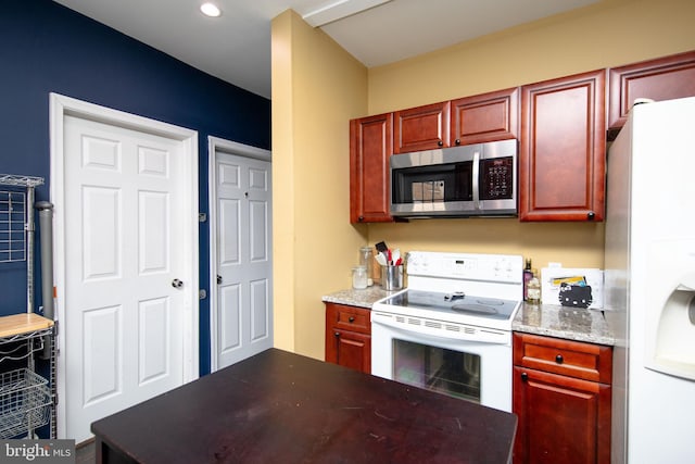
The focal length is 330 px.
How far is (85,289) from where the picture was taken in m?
2.05

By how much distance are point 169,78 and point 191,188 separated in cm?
79

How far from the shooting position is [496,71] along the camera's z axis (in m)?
2.24

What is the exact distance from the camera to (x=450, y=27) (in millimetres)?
2164

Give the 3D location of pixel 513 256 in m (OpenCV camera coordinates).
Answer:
(1.02, 0.15, 2.07)

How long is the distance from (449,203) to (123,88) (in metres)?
2.18

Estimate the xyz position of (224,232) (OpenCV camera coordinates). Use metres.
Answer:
(-1.05, 0.00, 2.85)

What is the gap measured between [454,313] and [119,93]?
2.43 meters

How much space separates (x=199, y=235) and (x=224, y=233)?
0.84ft

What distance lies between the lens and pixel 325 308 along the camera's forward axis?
2.21m

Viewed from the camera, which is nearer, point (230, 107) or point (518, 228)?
point (518, 228)

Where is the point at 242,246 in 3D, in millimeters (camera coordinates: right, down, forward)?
(-943, 127, 3014)

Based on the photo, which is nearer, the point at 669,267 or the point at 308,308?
the point at 669,267

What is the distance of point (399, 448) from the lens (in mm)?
684

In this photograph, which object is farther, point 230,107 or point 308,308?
point 230,107

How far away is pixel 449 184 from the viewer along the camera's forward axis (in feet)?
6.70

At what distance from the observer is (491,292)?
84.2 inches

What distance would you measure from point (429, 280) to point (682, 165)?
147cm

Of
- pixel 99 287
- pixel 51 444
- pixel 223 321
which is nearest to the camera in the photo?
pixel 51 444

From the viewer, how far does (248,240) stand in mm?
3061

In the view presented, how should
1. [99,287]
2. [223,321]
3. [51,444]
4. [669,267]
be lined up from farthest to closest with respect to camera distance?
1. [223,321]
2. [99,287]
3. [51,444]
4. [669,267]

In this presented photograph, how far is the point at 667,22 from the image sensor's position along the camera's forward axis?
1.79m

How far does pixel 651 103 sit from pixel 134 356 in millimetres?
3056
